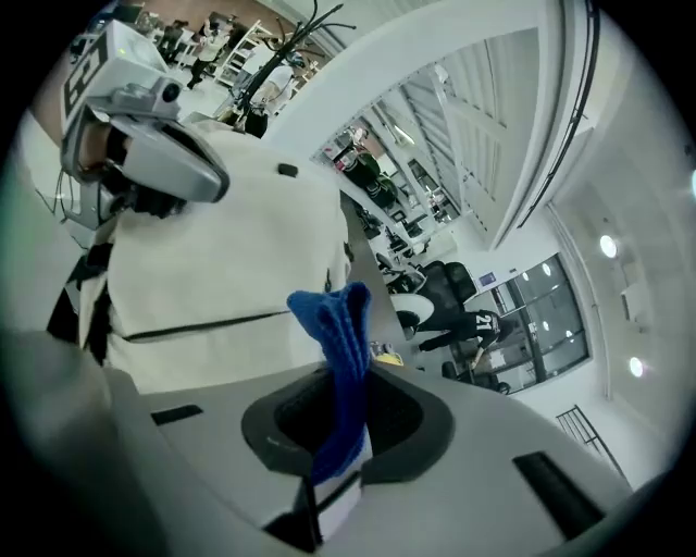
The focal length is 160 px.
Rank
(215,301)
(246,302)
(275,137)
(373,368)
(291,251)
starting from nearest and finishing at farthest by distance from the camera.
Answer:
(373,368)
(215,301)
(246,302)
(291,251)
(275,137)

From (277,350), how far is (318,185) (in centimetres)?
23.9

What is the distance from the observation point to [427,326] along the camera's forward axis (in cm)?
118.6

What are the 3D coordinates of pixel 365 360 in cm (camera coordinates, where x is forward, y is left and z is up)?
(8.8, -0.8, -4.6)

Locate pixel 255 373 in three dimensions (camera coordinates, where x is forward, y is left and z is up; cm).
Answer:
(13.1, 9.3, -9.0)

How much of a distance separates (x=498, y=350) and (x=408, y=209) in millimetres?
5305

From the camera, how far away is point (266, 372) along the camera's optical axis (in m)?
0.139

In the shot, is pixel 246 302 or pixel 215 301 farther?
pixel 246 302

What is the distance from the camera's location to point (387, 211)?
1.694 meters

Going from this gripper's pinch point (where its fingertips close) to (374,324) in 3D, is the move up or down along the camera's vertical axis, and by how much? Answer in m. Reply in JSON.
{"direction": "down", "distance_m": 0.087}

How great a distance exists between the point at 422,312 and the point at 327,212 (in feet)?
2.874

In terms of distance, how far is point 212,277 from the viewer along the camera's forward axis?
12.4 cm

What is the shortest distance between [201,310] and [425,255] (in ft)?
18.775

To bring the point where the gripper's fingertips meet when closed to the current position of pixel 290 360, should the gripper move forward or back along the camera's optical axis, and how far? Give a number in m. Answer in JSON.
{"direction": "forward", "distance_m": 0.053}

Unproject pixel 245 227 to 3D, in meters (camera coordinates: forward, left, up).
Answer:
(0.150, 0.113, 0.055)

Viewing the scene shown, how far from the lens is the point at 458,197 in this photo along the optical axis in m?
1.680

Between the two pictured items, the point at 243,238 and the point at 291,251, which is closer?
the point at 243,238

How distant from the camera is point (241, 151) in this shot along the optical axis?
0.547 feet

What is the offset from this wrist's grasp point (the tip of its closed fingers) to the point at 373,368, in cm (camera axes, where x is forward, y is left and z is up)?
(-2.1, -1.9, 0.3)

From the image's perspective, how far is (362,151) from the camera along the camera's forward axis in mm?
1075

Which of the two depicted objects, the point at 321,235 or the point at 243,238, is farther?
the point at 321,235

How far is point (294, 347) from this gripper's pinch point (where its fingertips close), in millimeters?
86

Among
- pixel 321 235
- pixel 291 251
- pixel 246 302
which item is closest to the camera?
pixel 246 302

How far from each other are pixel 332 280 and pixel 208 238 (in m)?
0.156

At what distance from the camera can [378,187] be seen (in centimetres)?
137.6

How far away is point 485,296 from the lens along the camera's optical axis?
4.297 m

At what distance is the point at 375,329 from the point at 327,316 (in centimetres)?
44.0
